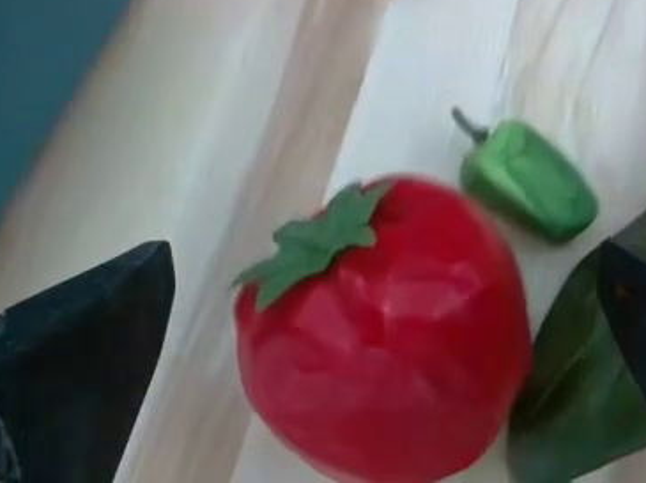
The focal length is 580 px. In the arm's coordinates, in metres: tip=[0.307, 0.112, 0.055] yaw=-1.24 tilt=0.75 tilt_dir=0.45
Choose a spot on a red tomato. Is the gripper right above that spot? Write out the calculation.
Red tomato: pixel (384, 356)
Going straight down, the gripper lands at: (386, 271)
Error right in the image ≈ -0.001 m
Error up in the image ≈ -0.015 m
Image right, in the arm's axes = (cos(yaw), sin(yaw)) = (cos(-1.24), sin(-1.24)) = (0.325, -0.946)
Image up, in the arm's axes = (-sin(yaw), cos(yaw)) = (0.946, 0.325)
Move = error right × image right + error up × image up = -0.001 × (0.325, -0.946) + (-0.015) × (0.946, 0.325) = (-0.015, -0.004) m
Target = tip + move = (0.307, 0.112) + (-0.015, -0.004) = (0.292, 0.108) m
Distance to move = √((-0.015)² + (-0.004)²) = 0.016 m
Lined up (within 0.02 m)? 0.016 < 0.02, so yes
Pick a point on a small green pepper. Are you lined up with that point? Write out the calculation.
Small green pepper: pixel (522, 179)
Going straight down, the gripper lands at: (386, 271)
Error right in the image ≈ 0.038 m
Error up in the image ≈ 0.033 m
Image right, in the arm's axes = (cos(yaw), sin(yaw)) = (cos(-1.24), sin(-1.24)) = (0.325, -0.946)
Image up, in the arm's axes = (-sin(yaw), cos(yaw)) = (0.946, 0.325)
Move = error right × image right + error up × image up = 0.038 × (0.325, -0.946) + 0.033 × (0.946, 0.325) = (0.044, -0.025) m
Target = tip + move = (0.307, 0.112) + (0.044, -0.025) = (0.351, 0.087) m
Distance to move = √(0.044² + (-0.025)²) = 0.051 m
Lined up (within 0.02 m)? 0.051 ≥ 0.02, so no
